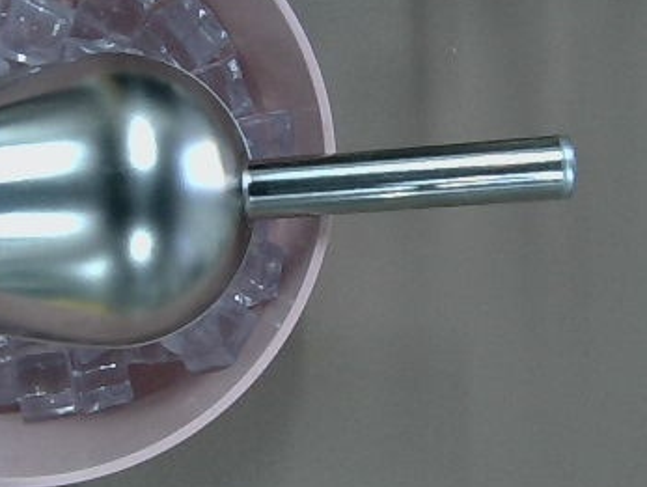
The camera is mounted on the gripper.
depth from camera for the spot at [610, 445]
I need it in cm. 38.7cm.
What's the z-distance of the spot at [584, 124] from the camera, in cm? 40.0cm.
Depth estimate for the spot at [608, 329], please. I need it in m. 0.392m.
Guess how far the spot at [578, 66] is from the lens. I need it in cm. 40.2cm.
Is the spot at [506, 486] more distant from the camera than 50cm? No.
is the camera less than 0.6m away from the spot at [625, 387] Yes.
